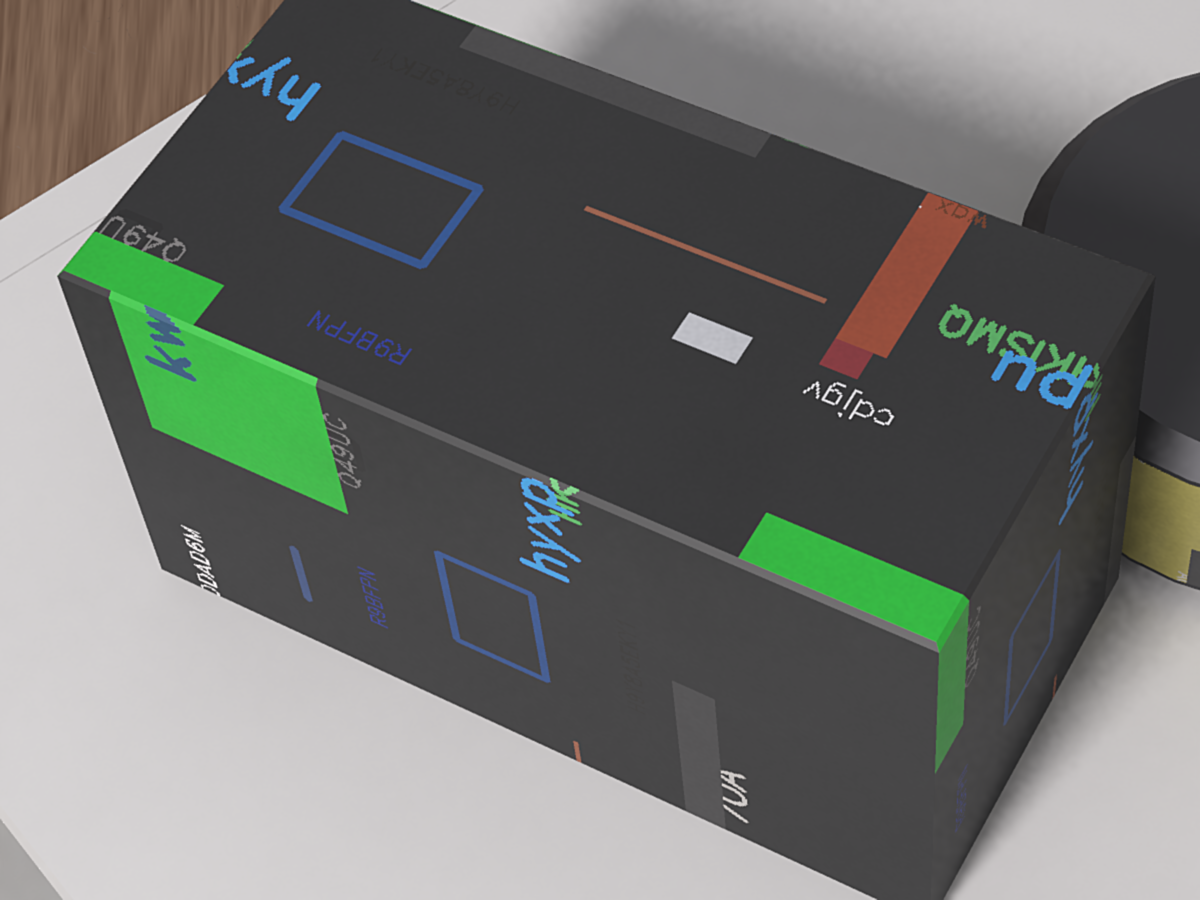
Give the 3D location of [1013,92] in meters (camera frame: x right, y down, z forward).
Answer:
(0.071, -0.062, 0.513)

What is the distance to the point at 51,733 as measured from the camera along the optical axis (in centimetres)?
45.3

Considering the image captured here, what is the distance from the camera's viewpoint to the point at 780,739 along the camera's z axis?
15.85 inches

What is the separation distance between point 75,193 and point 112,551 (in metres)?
0.08

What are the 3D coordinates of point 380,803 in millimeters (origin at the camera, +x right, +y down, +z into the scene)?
(-33, 52, 442)

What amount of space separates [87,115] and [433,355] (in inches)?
32.08

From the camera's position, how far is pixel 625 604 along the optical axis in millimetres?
396

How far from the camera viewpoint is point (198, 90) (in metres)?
1.18

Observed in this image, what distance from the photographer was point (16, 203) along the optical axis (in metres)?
1.16

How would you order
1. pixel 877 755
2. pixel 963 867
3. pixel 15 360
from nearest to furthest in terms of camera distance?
pixel 877 755, pixel 963 867, pixel 15 360

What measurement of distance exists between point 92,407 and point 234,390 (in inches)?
3.48

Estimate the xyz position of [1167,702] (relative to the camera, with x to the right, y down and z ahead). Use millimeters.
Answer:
(84, 37, 442)

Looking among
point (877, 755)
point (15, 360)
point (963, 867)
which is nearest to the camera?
point (877, 755)

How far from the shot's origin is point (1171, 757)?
43.6 cm

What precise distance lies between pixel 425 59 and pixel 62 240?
109mm

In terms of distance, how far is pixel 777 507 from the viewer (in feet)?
1.23

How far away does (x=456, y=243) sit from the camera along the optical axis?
15.95 inches

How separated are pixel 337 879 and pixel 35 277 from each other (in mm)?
130

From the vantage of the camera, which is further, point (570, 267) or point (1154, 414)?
point (1154, 414)

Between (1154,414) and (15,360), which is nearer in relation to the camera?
(1154,414)

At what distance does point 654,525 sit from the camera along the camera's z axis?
37.6 cm

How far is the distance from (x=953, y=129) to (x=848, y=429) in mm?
140

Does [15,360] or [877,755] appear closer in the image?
[877,755]
